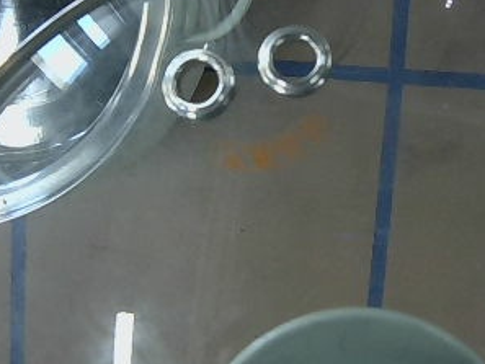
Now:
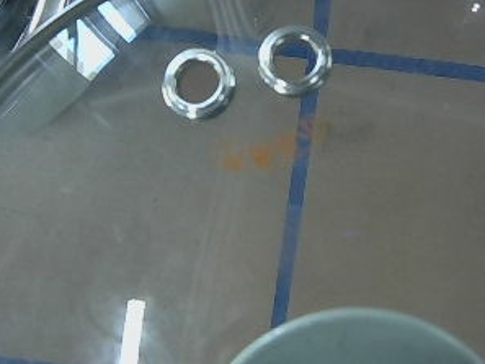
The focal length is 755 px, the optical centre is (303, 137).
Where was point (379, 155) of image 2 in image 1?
[468, 176]
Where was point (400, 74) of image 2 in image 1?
out of view
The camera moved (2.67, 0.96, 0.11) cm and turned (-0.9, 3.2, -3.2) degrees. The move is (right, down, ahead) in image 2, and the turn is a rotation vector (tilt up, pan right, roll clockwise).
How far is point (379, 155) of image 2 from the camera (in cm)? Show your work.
Match in image 1: (468, 176)
Lens distortion: small
With the camera's turn undone = (468, 176) rotated by (0.9, -3.2, 3.2) degrees = (422, 172)
Disparity in x = 422 - 379 = 43 px
Pixels from centre = 422 - 303 = 119 px
Depth = (focal length × move right - pixels from centre × move ahead) / disparity = (755 × 2.67 - 119 × 0.11) / 43 = (2015.85 - 13.09) / 43 = 2002.76 / 43 = 46.6 cm
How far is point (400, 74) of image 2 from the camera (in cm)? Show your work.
Match in image 1: out of view, so can't triangulate
Depth by eye ≈ 44.6 cm
